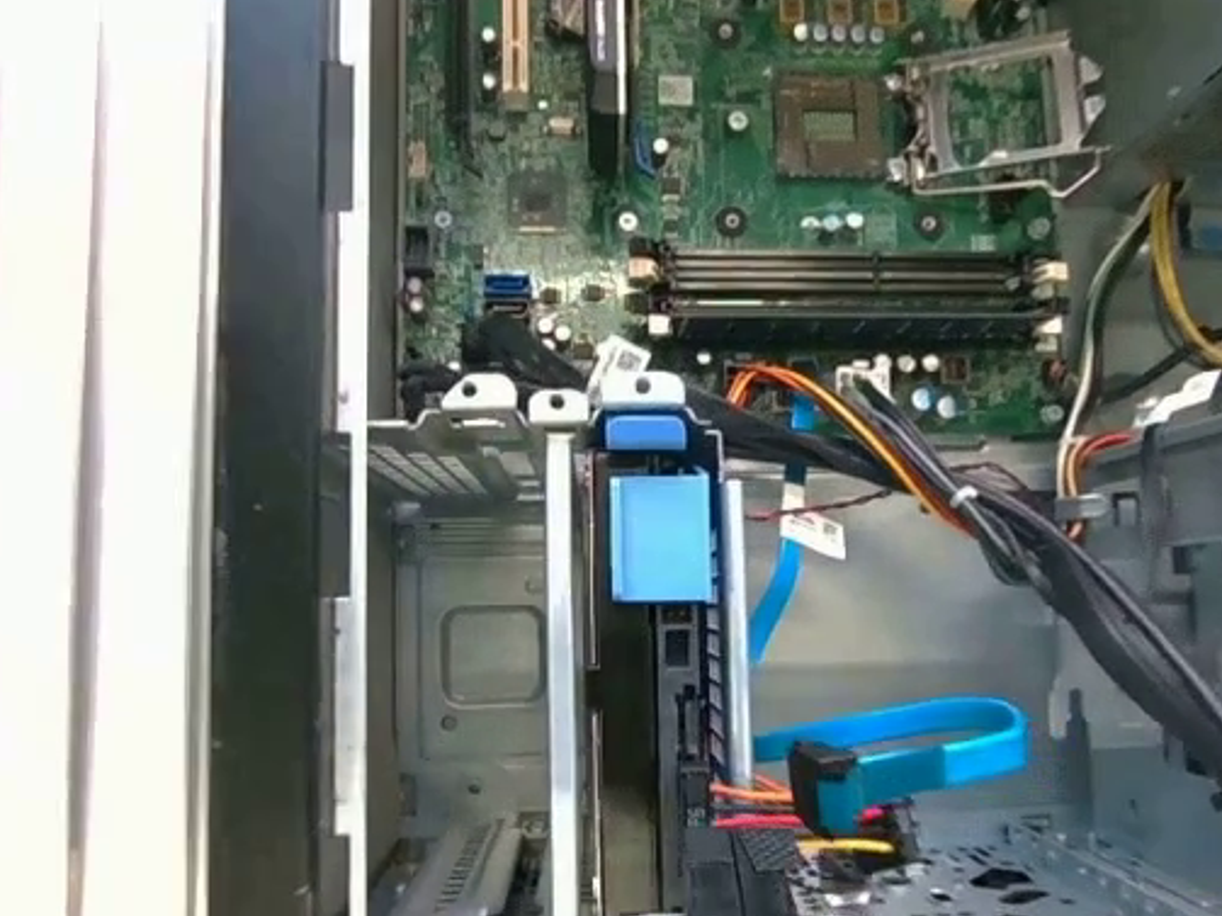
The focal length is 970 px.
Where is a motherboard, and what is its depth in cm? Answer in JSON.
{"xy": [875, 146], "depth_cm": 36.2}
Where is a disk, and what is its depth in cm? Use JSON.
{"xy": [657, 543], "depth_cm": 20.1}
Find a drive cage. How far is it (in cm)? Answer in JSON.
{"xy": [484, 426], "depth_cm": 21.6}
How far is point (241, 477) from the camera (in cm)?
17.8
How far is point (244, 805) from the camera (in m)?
0.173
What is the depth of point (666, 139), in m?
0.358
